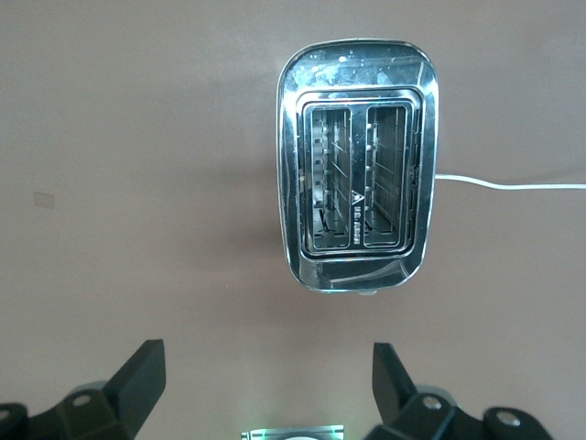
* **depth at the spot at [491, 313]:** 0.611 m
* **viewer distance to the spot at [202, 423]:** 0.664 m
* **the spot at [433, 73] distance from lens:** 0.321 m
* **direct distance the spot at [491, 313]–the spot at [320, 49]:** 0.535 m
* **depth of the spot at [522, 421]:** 0.093 m
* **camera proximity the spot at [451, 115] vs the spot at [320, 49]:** the spot at [320, 49]
